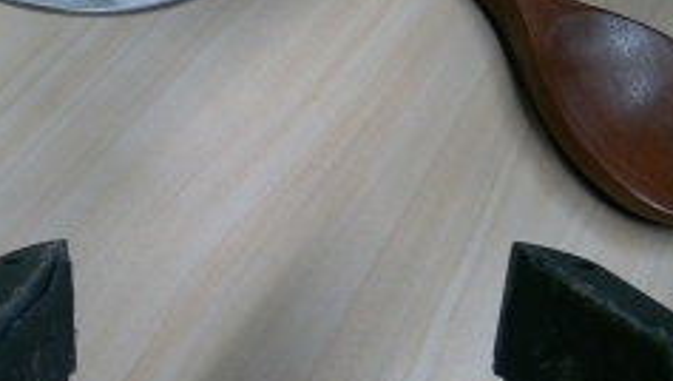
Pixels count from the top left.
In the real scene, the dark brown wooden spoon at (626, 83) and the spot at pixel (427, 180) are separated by 8.4 cm, point to point.
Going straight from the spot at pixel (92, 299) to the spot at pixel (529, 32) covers 17.5 cm.
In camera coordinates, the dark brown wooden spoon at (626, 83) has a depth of 23.7 cm.
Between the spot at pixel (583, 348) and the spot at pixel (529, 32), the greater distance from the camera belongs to the spot at pixel (529, 32).
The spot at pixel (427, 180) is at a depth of 20.5 cm.
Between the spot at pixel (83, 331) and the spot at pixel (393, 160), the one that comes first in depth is the spot at pixel (83, 331).
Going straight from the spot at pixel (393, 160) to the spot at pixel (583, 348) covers 12.4 cm.
